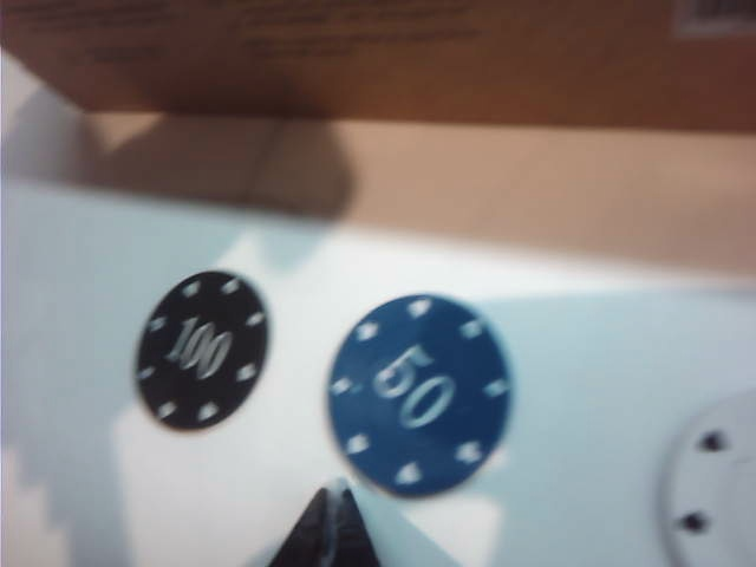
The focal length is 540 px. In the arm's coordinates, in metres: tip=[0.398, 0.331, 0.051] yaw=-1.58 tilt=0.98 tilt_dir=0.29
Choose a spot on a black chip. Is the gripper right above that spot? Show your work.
Black chip: at (203, 343)
Where the gripper would land: (359, 490)
Error right in the picture ≈ -0.043 m
Error up in the picture ≈ 0.033 m
Picture right, in the arm's axes = (cos(yaw), sin(yaw)) = (cos(-1.58), sin(-1.58)) = (-0.009, -1.000)
Picture up, in the arm's axes = (-sin(yaw), cos(yaw)) = (1.000, -0.009)
Move = error right × picture right + error up × picture up = -0.043 × (-0.009, -1.000) + 0.033 × (1.000, -0.009) = (0.033, 0.043) m
Target = tip + move = (0.398, 0.331) + (0.033, 0.043) = (0.431, 0.374) m
Distance to move = √(0.033² + 0.043²) = 0.054 m
Lined up (within 0.02 m)? 0.054 ≥ 0.02, so no
